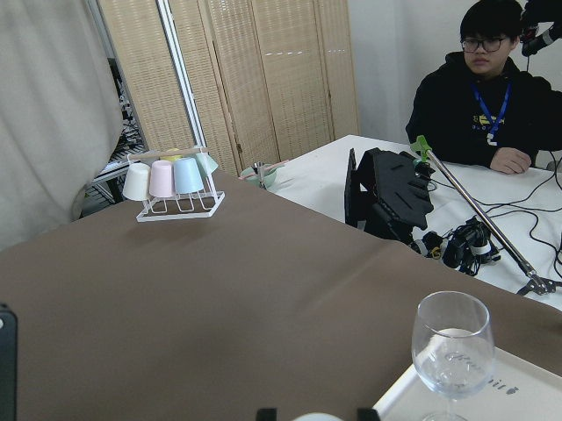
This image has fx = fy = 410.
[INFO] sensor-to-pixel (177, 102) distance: 1.8 m.
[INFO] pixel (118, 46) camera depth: 1.6 m.
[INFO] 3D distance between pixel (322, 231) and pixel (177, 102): 1.2 m.
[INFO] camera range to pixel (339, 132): 2.6 m.
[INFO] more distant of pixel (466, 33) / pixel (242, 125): Pixel (242, 125).
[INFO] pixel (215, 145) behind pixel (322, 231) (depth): 1.0 m.
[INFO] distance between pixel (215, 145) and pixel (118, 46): 0.6 m.
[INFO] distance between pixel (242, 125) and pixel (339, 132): 0.8 m.
